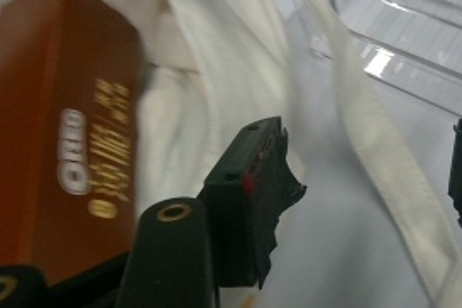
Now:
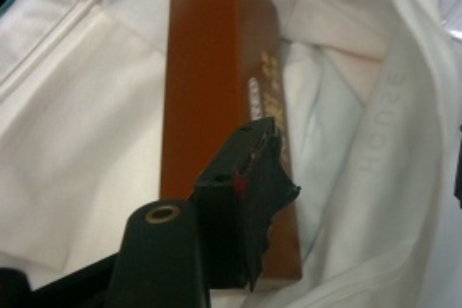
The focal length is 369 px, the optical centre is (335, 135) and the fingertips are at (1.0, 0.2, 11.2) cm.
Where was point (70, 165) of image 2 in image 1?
out of view
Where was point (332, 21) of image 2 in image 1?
[189, 42]
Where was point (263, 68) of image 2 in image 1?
[98, 97]
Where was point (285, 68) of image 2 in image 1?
[145, 95]
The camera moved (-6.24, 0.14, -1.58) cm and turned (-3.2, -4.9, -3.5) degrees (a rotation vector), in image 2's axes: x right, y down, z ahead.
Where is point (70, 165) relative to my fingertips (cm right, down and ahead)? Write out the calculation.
Match in image 1: out of view, so can't triangulate
Depth by eye ≈ 22.8 cm
Right of the camera ≈ -16.6 cm
Down from the camera ≈ 1.8 cm
Offset = (right, down, depth) - fingertips = (-16.6, 1.8, 22.8) - (1.0, 0.2, 11.2) = (-17.6, 1.6, 11.6) cm
Between the fingers? no
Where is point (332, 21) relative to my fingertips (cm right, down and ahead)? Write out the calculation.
Match in image 1: (189, 42)
Lens distortion: small
Corrected for the turn = (189, 42) rotated by (3.2, 4.9, 3.5) degrees = (229, 15)
Shift in x = 229 - 332 = -103 px
Pixels from centre = 229 - 335 = -106 px
Depth = (focal length * move right - pixels from centre * move ahead) / shift = (369 * (-6.24) - (-106) * (-1.58)) / (-103) = (-2302.56 - 167.48) / (-103) = -2470.04 / (-103) = 24.0 cm
Right of the camera = (x - centre x) * depth / focal length = (332 - 335) * 24.0 / 369 = -0.2 cm
Down from the camera = (y - centre y) * depth / focal length = (21 - 135) * 24.0 / 369 = -7.4 cm
Offset = (right, down, depth) - fingertips = (-0.2, -7.4, 24.0) - (1.0, 0.2, 11.2) = (-1.2, -7.6, 12.8) cm
Between the fingers? no
